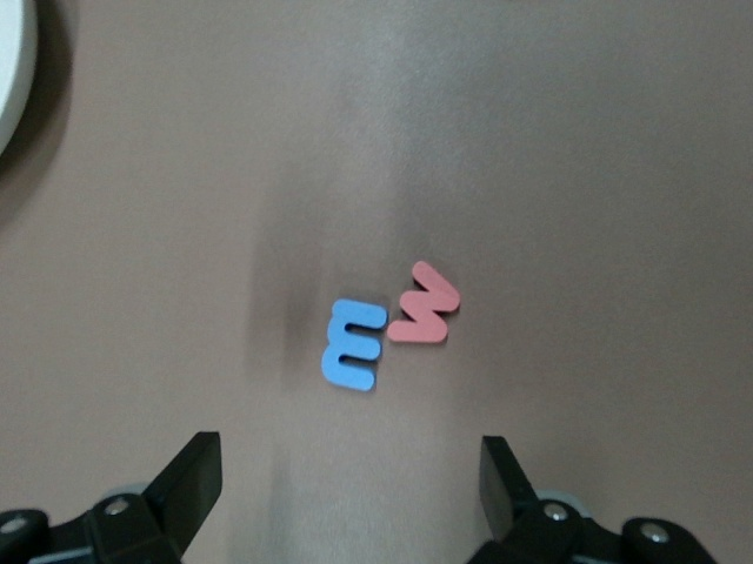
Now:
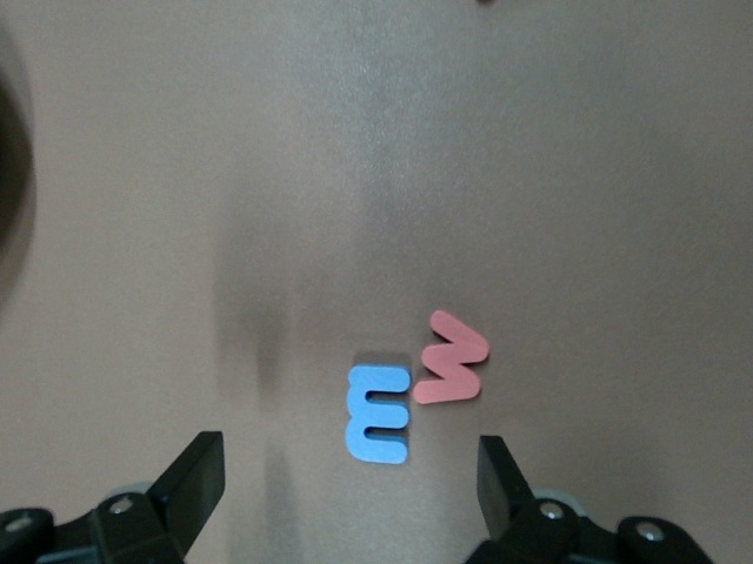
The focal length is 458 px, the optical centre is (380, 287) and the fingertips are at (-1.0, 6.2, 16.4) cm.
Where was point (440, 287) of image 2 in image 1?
[426, 242]
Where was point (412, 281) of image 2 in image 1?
[402, 233]
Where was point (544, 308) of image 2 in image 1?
[514, 274]
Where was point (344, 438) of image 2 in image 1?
[320, 362]
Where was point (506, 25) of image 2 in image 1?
[522, 17]
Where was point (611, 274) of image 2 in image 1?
[577, 253]
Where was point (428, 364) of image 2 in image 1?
[405, 307]
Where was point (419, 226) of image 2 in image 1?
[416, 185]
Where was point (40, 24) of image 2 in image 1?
out of view
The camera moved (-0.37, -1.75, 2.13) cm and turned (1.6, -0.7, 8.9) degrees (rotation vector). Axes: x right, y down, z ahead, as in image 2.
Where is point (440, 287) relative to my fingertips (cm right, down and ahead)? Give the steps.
Same point in image 1: (426, 242)
Lens distortion: small
Without the rotation = (426, 242) rotated by (-1.6, 0.7, -8.9) degrees = (425, 248)
Parallax in y = 248 - 287 = -39 px
Pixels from centre = 248 - 287 = -39 px
Depth = (focal length × move down - pixels from centre × move ahead) / parallax = (458 × (-1.75) - (-39) × 2.13) / (-39) = (-801.5 - (-83.07)) / (-39) = -718.43 / (-39) = 18.4 cm
Right of the camera = (x - centre x) × depth / focal length = (440 - 380) × 18.4 / 458 = 2.4 cm
Down from the camera = (y - centre y) × depth / focal length = (287 - 287) × 18.4 / 458 = 0.0 cm
From the fingertips = (right, down, depth) - fingertips = (2.4, 0.0, 18.4) - (-1.0, 6.2, 16.4) = (3.4, -6.2, 2.0) cm
Between the fingers? no
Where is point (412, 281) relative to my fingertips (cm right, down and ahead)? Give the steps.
Same point in image 1: (402, 233)
Lens distortion: small
Without the rotation = (402, 233) rotated by (-1.6, 0.7, -8.9) degrees = (400, 243)
Parallax in y = 243 - 281 = -38 px
Pixels from centre = 243 - 287 = -44 px
Depth = (focal length × move down - pixels from centre × move ahead) / parallax = (458 × (-1.75) - (-44) × 2.13) / (-38) = (-801.5 - (-93.72)) / (-38) = -707.78 / (-38) = 18.6 cm
Right of the camera = (x - centre x) × depth / focal length = (412 - 380) × 18.6 / 458 = 1.3 cm
Down from the camera = (y - centre y) × depth / focal length = (281 - 287) × 18.6 / 458 = -0.2 cm
From the fingertips = (right, down, depth) - fingertips = (1.3, -0.2, 18.6) - (-1.0, 6.2, 16.4) = (2.3, -6.4, 2.2) cm
Between the fingers? no
